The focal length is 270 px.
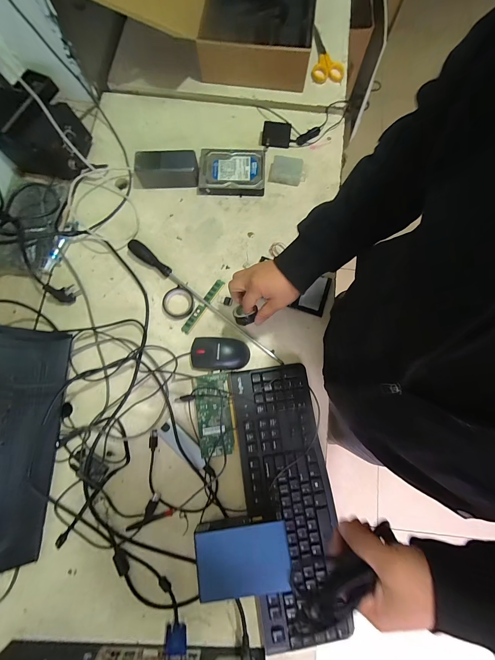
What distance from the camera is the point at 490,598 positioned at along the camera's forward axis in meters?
0.232

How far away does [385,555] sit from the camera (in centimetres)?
25.4

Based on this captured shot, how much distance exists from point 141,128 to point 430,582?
33.83 inches

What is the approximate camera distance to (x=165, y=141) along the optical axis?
24.90 inches

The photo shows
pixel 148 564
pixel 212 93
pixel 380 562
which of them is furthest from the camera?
pixel 212 93

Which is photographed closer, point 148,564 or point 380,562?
point 380,562

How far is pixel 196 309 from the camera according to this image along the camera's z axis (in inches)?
21.71

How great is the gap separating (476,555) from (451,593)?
0.156 ft

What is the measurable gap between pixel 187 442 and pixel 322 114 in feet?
2.593

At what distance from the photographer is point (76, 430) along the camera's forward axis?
48.2 cm

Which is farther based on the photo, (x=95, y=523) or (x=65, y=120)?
(x=65, y=120)

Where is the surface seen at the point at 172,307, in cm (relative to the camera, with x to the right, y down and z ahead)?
(-15.0, -4.5, 54.8)

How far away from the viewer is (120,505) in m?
0.472

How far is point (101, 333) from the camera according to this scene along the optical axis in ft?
1.706

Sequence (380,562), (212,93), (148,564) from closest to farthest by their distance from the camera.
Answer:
(380,562) < (148,564) < (212,93)

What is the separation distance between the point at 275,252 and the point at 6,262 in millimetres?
523

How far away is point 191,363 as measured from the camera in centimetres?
53.0

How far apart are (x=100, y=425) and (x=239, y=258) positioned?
1.365 ft

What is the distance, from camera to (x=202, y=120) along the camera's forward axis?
0.634 metres

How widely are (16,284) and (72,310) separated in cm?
12.7

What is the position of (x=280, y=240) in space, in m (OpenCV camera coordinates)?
(0.071, -0.193, 0.591)

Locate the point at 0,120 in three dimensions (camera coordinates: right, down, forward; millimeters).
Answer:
(-420, -357, 465)

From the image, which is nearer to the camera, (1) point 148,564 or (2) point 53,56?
(1) point 148,564
